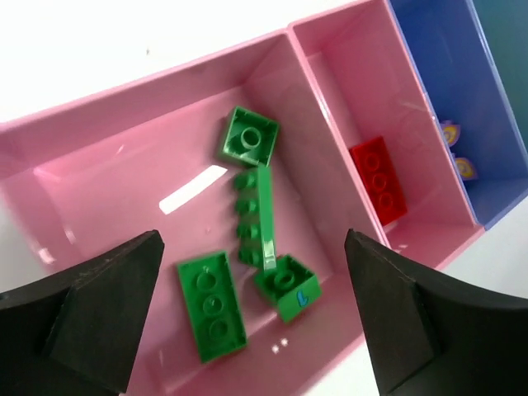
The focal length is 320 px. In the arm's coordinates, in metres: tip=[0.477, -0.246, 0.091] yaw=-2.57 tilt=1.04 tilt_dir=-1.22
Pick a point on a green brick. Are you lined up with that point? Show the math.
Green brick: at (256, 231)
Where the gripper would land if lowered straight down: (219, 239)
Error right in the image ≈ 0.017 m
Error up in the image ≈ 0.004 m
Image right, in the arm's axes = (cos(yaw), sin(yaw)) = (cos(-2.57), sin(-2.57)) = (-0.841, -0.541)
Image up, in the arm's axes = (-sin(yaw), cos(yaw)) = (0.541, -0.841)
Move = error right × image right + error up × image up = 0.017 × (-0.841, -0.541) + 0.004 × (0.541, -0.841) = (-0.012, -0.013) m
New position = tip + move = (0.477, -0.246) + (-0.012, -0.013) = (0.465, -0.259) m
Length of the move = √((-0.012)² + (-0.013)²) = 0.018 m
Lined up (within 0.02 m)? 0.018 < 0.02, so yes
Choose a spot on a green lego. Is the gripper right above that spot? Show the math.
Green lego: at (206, 280)
Where the gripper would land if lowered straight down: (219, 239)
Error right in the image ≈ -0.009 m
Error up in the image ≈ -0.025 m
Image right, in the arm's axes = (cos(yaw), sin(yaw)) = (cos(-2.57), sin(-2.57)) = (-0.841, -0.541)
Image up, in the arm's axes = (-sin(yaw), cos(yaw)) = (0.541, -0.841)
Move = error right × image right + error up × image up = -0.009 × (-0.841, -0.541) + (-0.025) × (0.541, -0.841) = (-0.006, 0.026) m
New position = tip + move = (0.477, -0.246) + (-0.006, 0.026) = (0.471, -0.220) m
Length of the move = √((-0.006)² + 0.026²) = 0.027 m
Lined up (within 0.02 m)? 0.027 ≥ 0.02, so no
